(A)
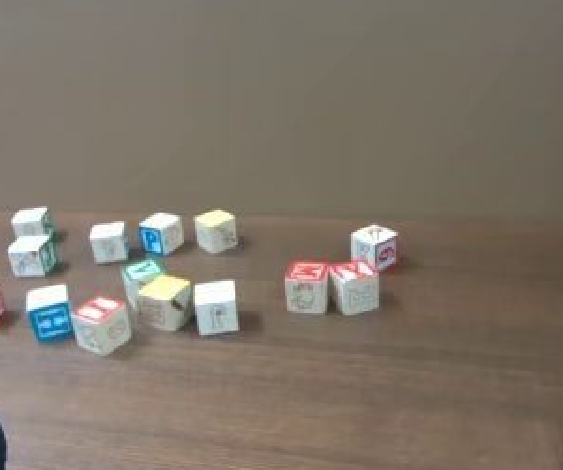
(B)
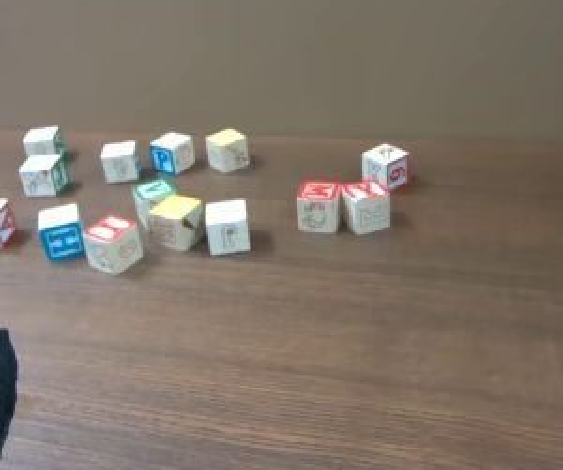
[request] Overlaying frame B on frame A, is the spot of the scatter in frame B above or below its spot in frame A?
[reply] above
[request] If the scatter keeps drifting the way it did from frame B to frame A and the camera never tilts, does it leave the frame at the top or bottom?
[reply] bottom
